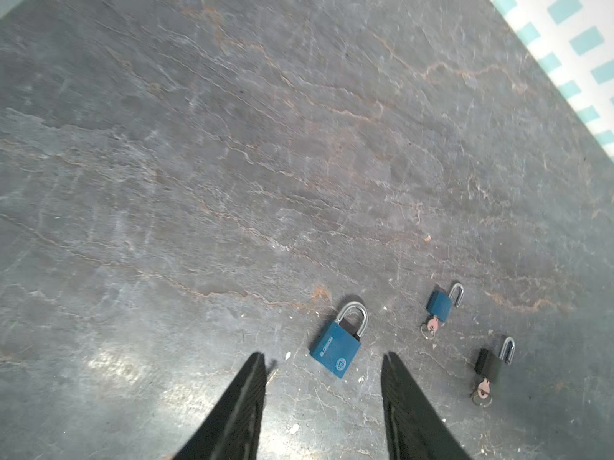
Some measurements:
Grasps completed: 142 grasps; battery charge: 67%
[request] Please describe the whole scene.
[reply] A gripper with two dark fingers is above a grey, stone-patterned surface with brownish veins. Three padlocks lie on it, two blue and one black, and the two smaller ones have keys attached. A white and pale green checked pattern shows in the top right corner.
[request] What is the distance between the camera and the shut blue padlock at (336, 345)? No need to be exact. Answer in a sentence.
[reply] Measured from the camera, the shut blue padlock at (336, 345) is 23 cm away.
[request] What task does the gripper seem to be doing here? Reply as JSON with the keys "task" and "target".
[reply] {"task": "reaching to pick up a padlock", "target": "large blue padlock"}
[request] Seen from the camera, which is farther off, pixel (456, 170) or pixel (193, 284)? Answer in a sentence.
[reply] Between pixel (456, 170) and pixel (193, 284), the more distant from the lens is pixel (456, 170).
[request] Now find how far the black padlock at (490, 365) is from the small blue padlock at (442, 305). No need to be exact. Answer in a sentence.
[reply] In the real scene, the small blue padlock at (442, 305) and the black padlock at (490, 365) are separated by 10 cm, point to point.
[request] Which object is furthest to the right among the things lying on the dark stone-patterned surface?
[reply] An open black padlock
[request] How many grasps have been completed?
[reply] 142 grasps
